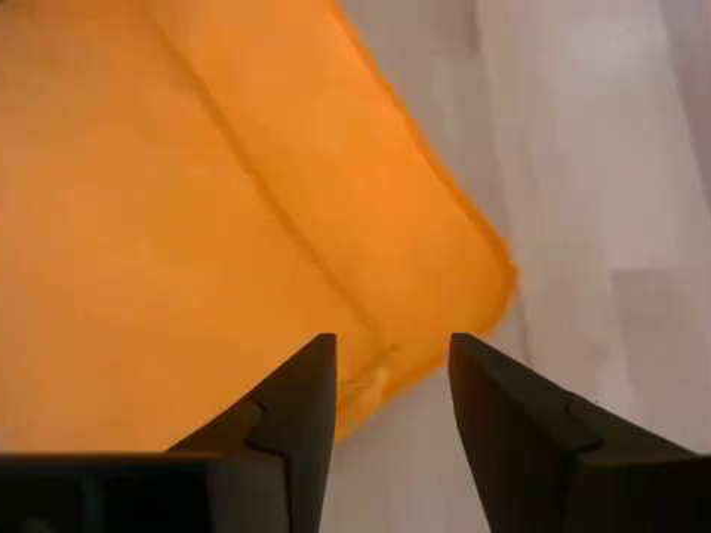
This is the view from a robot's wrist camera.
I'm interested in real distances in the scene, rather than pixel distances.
Based on this photo, what's the distance between pixel x=673, y=308 and pixel x=339, y=412?
=> The distance is about 0.16 meters.
Tell me if pixel x=682, y=276 is farther away than pixel x=89, y=295. (Y/N)
=> Y
Tell me the distance from the viewpoint to pixel x=673, y=308.
=> It's 0.22 meters away.
